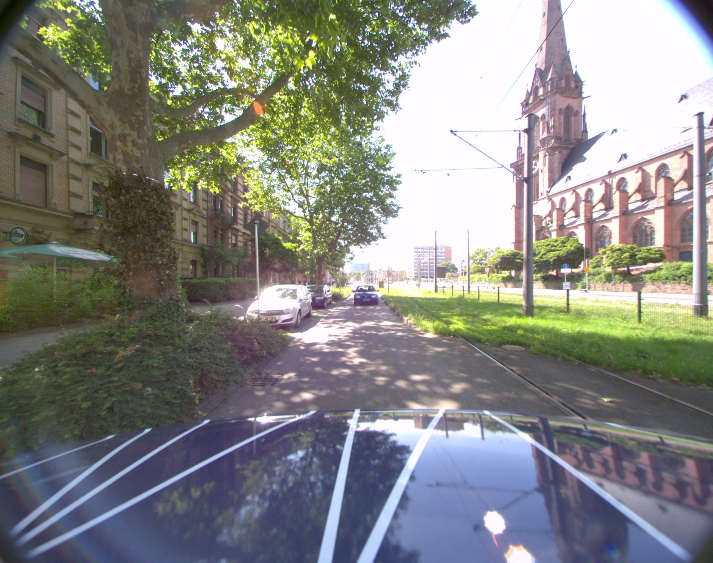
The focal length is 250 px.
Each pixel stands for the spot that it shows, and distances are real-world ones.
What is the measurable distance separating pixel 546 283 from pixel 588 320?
3747cm

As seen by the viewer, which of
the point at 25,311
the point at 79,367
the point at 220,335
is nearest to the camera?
the point at 79,367

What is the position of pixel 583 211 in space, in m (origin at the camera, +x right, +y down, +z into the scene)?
(40.63, -13.03, 45.03)

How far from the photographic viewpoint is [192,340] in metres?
4.25

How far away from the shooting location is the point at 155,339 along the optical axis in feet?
12.0

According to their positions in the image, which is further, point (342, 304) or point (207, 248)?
point (207, 248)

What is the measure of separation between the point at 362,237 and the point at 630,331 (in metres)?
16.2

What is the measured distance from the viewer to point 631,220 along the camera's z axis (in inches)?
1545

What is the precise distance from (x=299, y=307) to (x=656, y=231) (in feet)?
172

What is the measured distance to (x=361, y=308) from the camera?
1622 centimetres

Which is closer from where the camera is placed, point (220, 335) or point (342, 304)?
point (220, 335)

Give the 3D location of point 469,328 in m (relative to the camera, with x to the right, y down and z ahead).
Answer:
(3.57, 1.42, 8.01)

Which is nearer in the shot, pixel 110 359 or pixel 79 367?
pixel 79 367

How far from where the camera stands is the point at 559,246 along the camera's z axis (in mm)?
37350

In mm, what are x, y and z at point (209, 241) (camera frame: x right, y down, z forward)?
(-15045, -4323, 25377)

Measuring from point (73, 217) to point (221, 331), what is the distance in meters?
15.6

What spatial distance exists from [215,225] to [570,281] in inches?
1829

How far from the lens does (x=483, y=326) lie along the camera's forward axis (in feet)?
27.8

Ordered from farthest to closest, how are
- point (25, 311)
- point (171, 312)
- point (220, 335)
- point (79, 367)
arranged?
point (25, 311) → point (220, 335) → point (171, 312) → point (79, 367)

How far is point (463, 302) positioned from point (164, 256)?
17362 mm

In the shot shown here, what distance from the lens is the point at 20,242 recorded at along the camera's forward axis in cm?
1080

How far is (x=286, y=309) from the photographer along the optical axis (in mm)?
8425

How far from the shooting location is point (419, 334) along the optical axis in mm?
7715
